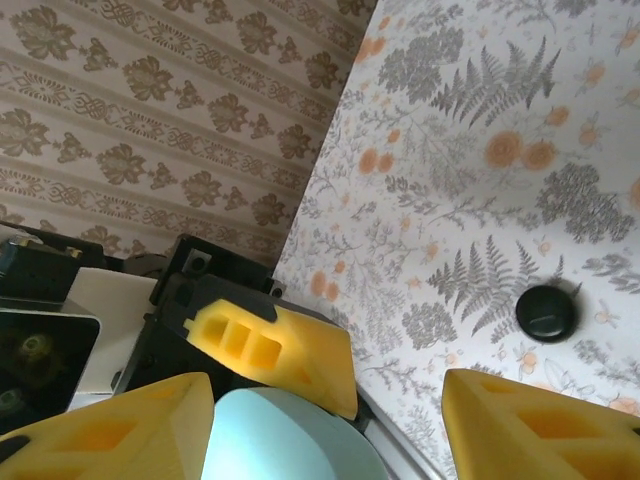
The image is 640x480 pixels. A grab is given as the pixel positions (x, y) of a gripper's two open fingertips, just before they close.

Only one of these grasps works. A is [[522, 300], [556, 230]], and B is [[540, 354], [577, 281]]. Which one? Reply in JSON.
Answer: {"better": "B", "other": "finger_hits_object"}

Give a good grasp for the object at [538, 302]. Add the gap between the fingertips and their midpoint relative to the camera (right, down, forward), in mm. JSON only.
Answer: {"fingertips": [[540, 355], [557, 275]], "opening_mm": 69, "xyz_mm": [192, 64, 329]}

